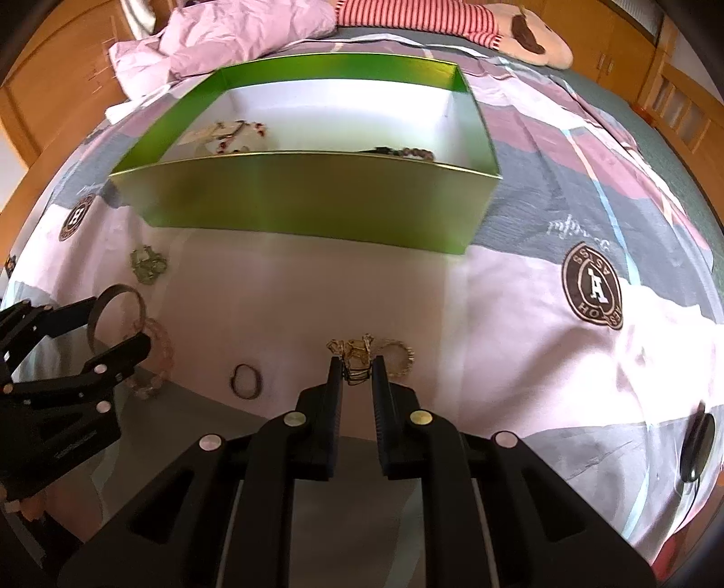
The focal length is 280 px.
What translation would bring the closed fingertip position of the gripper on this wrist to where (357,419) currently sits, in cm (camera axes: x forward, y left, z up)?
(0.7, 0.1, -2.8)

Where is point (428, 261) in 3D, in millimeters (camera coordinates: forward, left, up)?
(177, -46, 22)

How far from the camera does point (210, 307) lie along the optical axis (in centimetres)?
16.5

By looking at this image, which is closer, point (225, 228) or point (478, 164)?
point (478, 164)

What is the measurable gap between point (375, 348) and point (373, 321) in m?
0.016

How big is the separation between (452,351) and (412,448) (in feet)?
0.307

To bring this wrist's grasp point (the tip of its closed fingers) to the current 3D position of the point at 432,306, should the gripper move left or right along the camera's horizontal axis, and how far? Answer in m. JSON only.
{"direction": "right", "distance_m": 0.044}

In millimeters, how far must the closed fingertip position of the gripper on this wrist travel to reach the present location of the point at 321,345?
34

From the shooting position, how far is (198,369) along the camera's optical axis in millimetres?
147

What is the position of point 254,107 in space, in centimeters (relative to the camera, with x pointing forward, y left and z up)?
(27.3, 12.9, 23.4)

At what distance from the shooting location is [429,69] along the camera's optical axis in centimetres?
20.9

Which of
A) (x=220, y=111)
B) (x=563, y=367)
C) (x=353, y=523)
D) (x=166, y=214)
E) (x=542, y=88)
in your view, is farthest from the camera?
(x=542, y=88)

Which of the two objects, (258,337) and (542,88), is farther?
(542,88)

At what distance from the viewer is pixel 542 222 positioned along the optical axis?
0.633 ft

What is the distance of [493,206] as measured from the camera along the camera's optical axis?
0.650ft

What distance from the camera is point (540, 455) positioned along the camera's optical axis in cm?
11.7

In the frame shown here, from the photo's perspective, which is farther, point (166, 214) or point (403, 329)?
point (166, 214)

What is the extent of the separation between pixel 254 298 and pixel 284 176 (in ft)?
0.252

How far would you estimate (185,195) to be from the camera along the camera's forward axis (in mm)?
157

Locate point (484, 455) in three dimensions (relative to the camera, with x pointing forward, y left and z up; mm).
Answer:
(64, -36, -45)

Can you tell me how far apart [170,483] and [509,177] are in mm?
298

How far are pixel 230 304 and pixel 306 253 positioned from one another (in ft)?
0.198

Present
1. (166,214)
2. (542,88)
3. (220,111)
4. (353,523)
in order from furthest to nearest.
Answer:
(542,88)
(220,111)
(166,214)
(353,523)

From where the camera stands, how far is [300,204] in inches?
6.20

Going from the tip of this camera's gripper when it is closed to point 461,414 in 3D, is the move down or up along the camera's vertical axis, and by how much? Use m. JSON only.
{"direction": "down", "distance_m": 0.029}

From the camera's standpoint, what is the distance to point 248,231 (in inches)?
7.48

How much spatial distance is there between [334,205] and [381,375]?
101 millimetres
